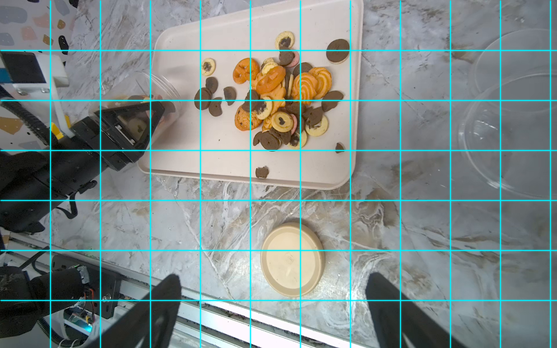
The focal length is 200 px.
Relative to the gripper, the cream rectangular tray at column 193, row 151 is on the left.
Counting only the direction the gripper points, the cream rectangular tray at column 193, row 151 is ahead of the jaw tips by 25.3 centimeters.
